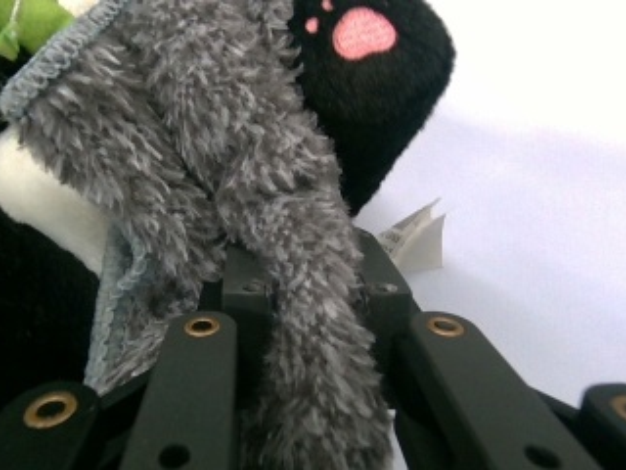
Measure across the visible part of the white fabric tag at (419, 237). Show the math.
True size ≈ 2.3 cm
Opposite edges: (407, 218), (438, 268)
Size in pixels = √((438 − 407)² + (268 − 218)²) = 59 px
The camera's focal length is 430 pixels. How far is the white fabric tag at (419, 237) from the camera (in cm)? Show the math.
Distance = focal length × true size ÷ size in pixels = 430 × 2.3 ÷ 59 = 16.8 cm
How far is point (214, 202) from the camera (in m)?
0.095
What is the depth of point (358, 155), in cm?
10.6
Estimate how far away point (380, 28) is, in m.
0.106
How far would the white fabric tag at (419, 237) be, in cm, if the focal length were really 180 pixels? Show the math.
Distance = focal length × true size ÷ size in pixels = 180 × 2.3 ÷ 59 = 7.0 cm
